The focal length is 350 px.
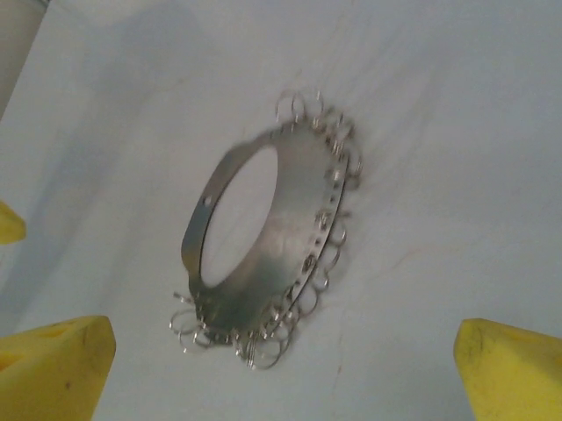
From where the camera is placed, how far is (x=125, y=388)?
0.876 feet

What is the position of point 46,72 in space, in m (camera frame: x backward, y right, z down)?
(-0.558, -0.381, -0.226)

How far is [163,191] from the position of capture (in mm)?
313

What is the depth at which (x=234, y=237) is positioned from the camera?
10.08 inches

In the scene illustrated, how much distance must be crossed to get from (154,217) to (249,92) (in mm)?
139

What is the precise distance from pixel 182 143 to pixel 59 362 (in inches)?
10.57

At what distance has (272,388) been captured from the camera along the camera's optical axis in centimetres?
20.7

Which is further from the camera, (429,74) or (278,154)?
(278,154)

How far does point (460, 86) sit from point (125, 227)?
29.7cm

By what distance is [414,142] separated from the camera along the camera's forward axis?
0.21 meters

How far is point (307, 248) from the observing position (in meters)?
0.22

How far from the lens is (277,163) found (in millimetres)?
256

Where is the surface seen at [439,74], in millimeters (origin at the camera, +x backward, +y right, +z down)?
(-211, 99, -84)

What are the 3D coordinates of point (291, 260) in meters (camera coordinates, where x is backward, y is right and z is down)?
(-0.225, 0.008, 0.033)

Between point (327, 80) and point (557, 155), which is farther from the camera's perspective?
point (327, 80)

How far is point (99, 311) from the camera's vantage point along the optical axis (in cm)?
31.0

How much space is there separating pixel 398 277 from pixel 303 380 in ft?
0.27

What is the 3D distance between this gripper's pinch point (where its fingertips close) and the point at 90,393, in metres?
0.05

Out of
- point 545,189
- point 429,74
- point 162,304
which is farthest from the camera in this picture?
point 162,304

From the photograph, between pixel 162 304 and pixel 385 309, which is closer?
pixel 385 309

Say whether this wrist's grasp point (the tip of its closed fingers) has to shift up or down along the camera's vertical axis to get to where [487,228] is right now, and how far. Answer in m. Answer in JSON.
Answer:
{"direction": "up", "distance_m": 0.024}

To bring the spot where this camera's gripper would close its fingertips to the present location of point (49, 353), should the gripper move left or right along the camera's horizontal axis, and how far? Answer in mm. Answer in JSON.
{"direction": "left", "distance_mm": 49}

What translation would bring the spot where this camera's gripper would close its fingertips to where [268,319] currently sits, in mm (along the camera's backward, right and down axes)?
(-126, -8, 36)

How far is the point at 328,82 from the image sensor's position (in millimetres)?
253

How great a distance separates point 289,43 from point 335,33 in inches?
1.67

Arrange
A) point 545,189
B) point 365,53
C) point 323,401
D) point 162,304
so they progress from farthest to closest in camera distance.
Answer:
point 162,304 → point 365,53 → point 323,401 → point 545,189

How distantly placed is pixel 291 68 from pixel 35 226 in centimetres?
36.5
